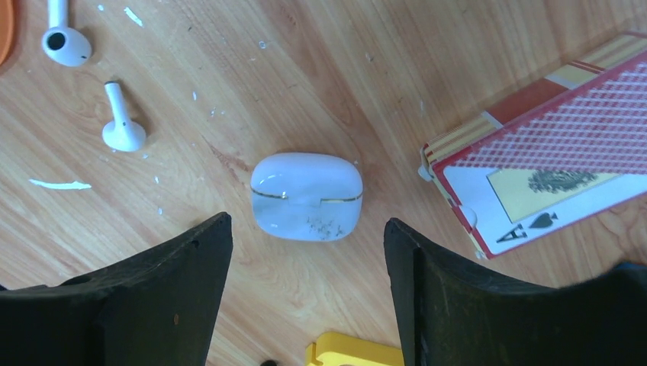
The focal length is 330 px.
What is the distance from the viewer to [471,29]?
5.16 inches

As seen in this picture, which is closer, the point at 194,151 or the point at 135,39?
the point at 135,39

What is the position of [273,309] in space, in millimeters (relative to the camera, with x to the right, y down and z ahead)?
(-32, 89, 225)

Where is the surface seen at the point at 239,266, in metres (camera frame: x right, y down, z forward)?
(-0.050, 0.054, 0.205)

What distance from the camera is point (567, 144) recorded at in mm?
132

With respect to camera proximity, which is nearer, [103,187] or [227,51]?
[227,51]

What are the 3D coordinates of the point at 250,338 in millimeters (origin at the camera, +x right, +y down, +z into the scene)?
(-52, 117, 243)

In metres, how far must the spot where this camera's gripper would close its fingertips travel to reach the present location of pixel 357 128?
0.049

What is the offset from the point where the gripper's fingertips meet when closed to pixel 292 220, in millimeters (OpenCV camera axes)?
(-7, 1, 6)

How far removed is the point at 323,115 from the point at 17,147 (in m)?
0.162

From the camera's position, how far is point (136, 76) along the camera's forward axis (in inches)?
5.81

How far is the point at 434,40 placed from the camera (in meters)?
0.134

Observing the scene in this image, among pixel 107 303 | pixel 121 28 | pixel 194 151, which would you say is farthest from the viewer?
pixel 194 151

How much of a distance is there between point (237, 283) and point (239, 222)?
5.1 cm

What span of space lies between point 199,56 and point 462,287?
13.4 centimetres

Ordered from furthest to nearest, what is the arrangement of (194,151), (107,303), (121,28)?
(194,151) → (121,28) → (107,303)

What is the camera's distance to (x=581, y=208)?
0.147 meters

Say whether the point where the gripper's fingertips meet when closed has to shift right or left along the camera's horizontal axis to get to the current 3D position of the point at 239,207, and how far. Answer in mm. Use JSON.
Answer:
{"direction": "left", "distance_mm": 39}

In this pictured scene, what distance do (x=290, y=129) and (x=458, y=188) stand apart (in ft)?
0.268

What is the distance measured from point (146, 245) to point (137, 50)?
4.56 inches

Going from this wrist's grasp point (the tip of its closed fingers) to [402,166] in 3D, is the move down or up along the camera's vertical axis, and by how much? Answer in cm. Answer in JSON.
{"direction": "up", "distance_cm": 2.5}

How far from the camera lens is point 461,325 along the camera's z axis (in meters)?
0.067

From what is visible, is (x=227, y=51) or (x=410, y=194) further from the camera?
(x=410, y=194)

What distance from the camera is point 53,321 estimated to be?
50 millimetres

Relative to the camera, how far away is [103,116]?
158 millimetres

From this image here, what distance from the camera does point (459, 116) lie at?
149 millimetres

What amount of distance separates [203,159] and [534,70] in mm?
158
